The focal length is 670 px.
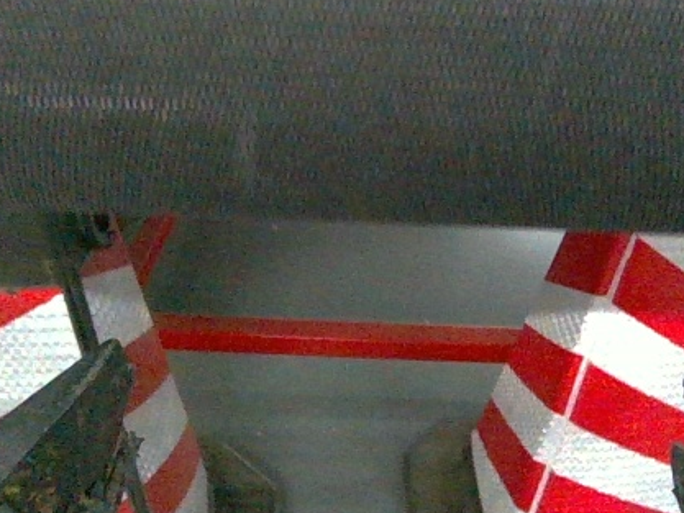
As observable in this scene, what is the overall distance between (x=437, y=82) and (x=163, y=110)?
1.92 inches

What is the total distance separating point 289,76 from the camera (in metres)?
0.114

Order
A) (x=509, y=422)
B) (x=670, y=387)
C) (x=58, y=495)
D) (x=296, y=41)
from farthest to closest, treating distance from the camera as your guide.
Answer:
(x=509, y=422), (x=670, y=387), (x=296, y=41), (x=58, y=495)

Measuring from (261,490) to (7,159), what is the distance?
2.576ft

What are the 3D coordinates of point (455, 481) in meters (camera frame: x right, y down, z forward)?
(0.153, 0.304, 0.908)

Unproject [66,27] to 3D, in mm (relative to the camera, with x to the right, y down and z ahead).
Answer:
(-47, -39, 113)

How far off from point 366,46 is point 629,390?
57.1 cm

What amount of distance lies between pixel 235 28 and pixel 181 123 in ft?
0.065

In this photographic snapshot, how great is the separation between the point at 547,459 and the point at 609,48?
1.972 feet

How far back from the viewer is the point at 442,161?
0.394 feet

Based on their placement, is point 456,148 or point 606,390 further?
point 606,390

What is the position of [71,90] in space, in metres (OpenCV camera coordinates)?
(-0.048, -0.030, 0.117)

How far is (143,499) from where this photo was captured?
558 millimetres

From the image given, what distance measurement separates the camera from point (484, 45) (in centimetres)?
11.1

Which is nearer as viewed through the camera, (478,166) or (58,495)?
(58,495)

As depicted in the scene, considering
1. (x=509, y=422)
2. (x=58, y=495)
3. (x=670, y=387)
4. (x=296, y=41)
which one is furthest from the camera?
(x=509, y=422)

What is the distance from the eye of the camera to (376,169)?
4.80 inches

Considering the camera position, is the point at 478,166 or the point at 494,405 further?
the point at 494,405

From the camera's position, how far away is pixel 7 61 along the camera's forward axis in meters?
0.116

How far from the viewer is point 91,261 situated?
49.3cm

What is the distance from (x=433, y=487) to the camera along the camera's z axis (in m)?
0.899

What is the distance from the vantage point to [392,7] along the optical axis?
0.359ft

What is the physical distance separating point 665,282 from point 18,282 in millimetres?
498
